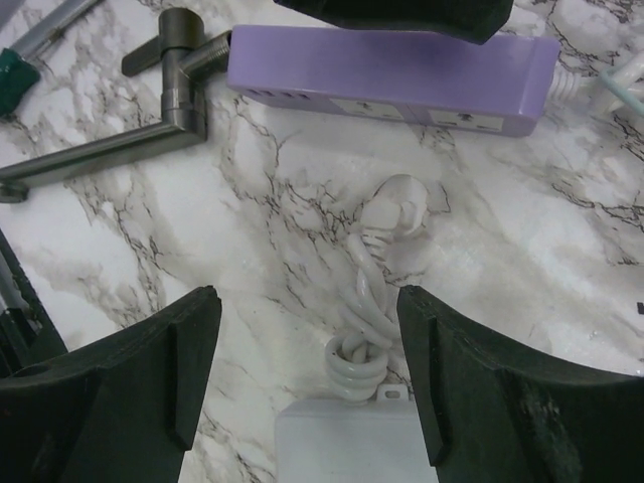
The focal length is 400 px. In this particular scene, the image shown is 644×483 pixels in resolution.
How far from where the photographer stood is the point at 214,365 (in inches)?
9.49

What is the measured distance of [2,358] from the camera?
29.4cm

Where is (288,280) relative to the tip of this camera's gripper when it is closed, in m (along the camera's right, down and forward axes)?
(-0.015, 0.002, 0.084)

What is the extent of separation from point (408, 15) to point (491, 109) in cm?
6.7

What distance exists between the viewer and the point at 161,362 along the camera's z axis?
0.318ft

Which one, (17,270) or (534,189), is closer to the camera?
(534,189)

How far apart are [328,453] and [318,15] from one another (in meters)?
0.174

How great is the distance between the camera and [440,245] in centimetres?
20.9

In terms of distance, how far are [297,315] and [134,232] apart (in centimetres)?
13.6

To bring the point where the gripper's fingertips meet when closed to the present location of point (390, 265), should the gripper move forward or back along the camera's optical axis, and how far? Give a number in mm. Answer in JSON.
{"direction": "forward", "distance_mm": 66}

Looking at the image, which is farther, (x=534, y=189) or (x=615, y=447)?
(x=534, y=189)

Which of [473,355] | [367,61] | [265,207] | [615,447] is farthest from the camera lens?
[265,207]

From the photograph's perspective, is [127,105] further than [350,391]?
Yes

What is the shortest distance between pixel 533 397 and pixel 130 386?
75 millimetres

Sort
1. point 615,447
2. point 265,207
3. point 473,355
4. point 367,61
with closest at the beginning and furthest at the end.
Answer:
point 615,447, point 473,355, point 367,61, point 265,207

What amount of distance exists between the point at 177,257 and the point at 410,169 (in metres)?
0.159

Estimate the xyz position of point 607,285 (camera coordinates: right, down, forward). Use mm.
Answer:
(132, 19, 182)

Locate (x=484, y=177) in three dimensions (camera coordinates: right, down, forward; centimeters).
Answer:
(8.4, -3.5, 20.6)

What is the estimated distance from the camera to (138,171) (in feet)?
0.925

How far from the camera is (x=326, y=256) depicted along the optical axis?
0.228 metres

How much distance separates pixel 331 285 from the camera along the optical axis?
0.225 meters

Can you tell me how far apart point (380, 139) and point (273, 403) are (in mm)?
164

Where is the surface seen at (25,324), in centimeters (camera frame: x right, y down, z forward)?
(-23.0, 6.2, 30.1)

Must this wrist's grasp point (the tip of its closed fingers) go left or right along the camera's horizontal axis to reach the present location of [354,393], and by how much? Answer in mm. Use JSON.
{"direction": "right", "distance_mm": 20}

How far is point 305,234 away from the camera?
234 mm

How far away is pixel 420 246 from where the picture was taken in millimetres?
212

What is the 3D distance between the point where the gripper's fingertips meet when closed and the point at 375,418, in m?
0.072
